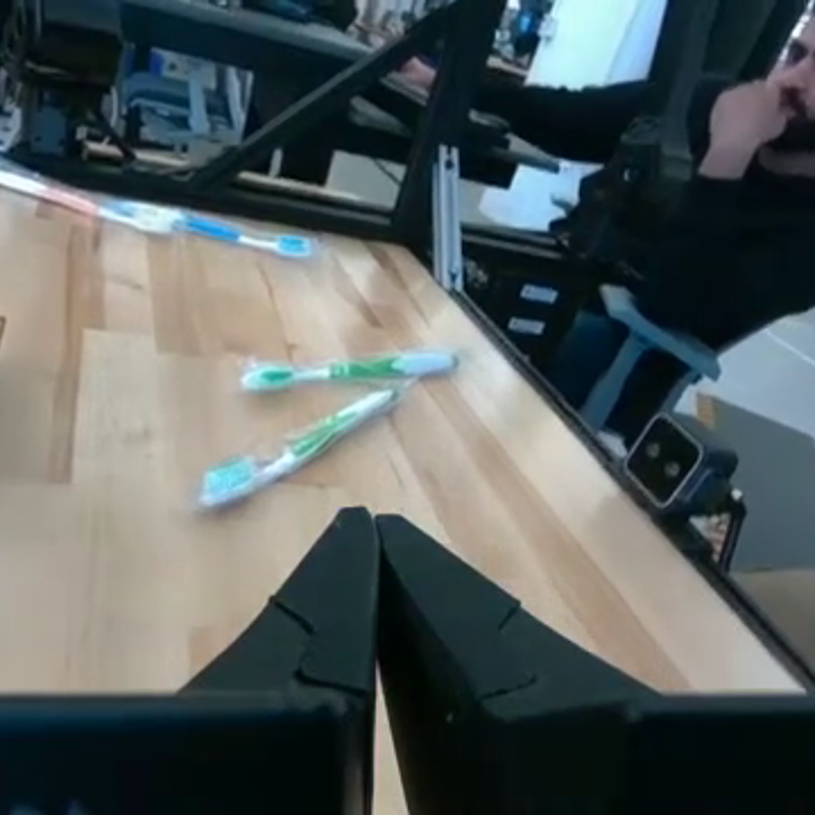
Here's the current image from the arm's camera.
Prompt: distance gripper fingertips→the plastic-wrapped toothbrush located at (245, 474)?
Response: 262 mm

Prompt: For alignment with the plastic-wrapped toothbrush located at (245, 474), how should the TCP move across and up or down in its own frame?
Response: left by 41 mm, down by 98 mm

